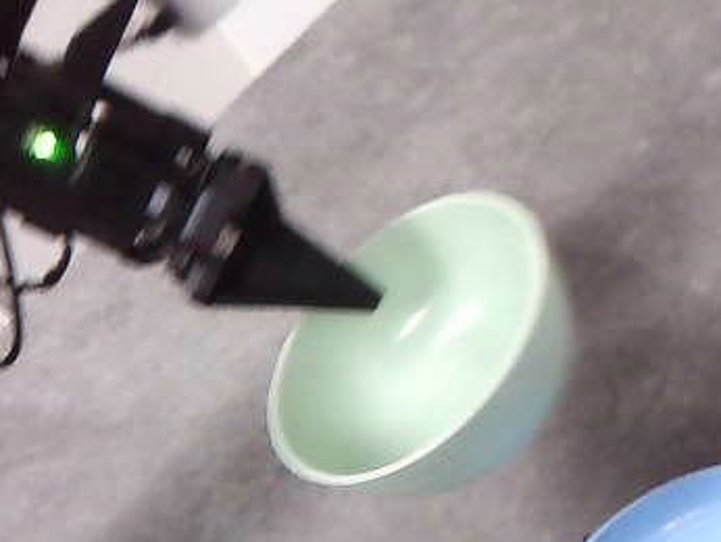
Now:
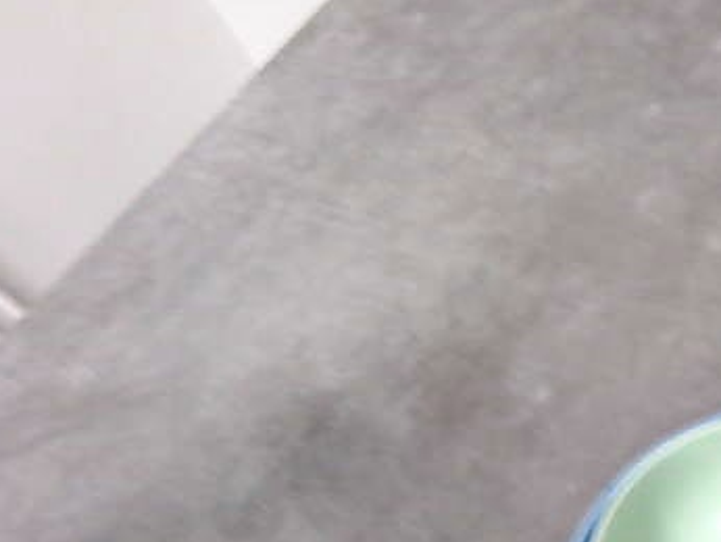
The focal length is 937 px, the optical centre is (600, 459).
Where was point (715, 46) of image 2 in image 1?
[706, 82]
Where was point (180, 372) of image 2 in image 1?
[153, 400]
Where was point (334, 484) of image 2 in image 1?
[305, 525]
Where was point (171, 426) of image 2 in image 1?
[142, 457]
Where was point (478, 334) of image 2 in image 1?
hidden
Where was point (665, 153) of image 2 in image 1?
[653, 190]
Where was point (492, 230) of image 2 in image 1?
hidden
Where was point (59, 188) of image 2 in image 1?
hidden
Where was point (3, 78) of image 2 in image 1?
out of view
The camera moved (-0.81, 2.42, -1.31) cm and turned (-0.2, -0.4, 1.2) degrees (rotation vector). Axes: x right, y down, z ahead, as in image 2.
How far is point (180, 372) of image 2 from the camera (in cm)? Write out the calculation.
Same point in image 1: (153, 400)
Lens distortion: small
With the camera's turn undone = (153, 400) rotated by (0.2, 0.4, -1.2) degrees = (160, 406)
Shift in y = 406 − 372 = 34 px
Pixels from centre = 406 − 459 = -53 px
Depth = (focal length × move down − pixels from centre × move ahead) / shift = (937 × 2.42 − (-53) × (-1.31)) / 34 = (2267.54 − 69.43) / 34 = 2198.11 / 34 = 64.7 cm
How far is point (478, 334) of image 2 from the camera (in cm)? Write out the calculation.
Same point in image 1: hidden, so can't triangulate
Estimated depth ≈ 58.1 cm
